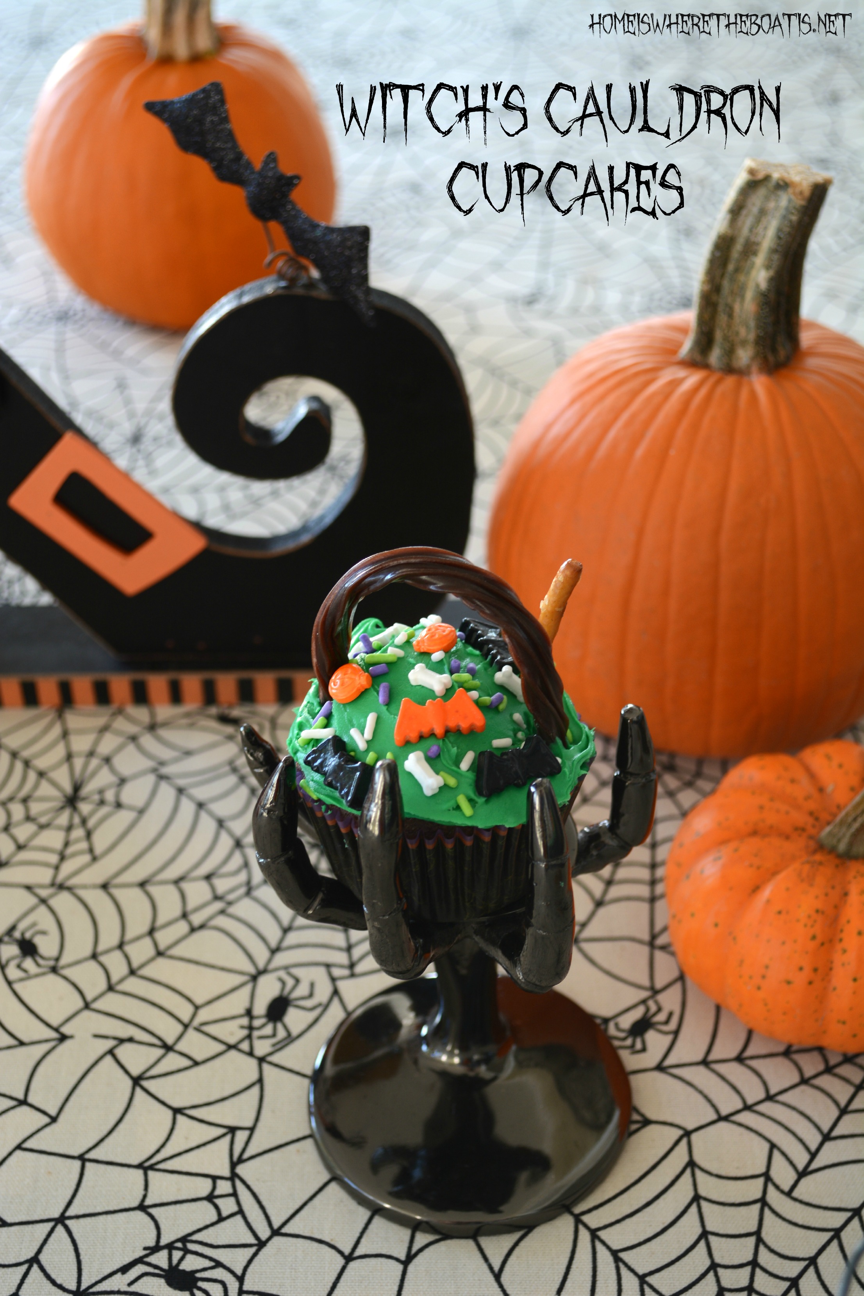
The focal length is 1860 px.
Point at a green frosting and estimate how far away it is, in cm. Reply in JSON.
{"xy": [448, 745], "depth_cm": 43.8}
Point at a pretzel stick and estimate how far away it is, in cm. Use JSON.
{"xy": [559, 596], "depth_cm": 45.5}
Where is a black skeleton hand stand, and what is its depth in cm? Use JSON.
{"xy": [466, 1029], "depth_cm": 51.6}
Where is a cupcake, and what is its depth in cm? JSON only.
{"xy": [435, 732], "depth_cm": 43.7}
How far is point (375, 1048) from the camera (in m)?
0.533
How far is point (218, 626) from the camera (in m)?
0.667
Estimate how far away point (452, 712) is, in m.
0.438
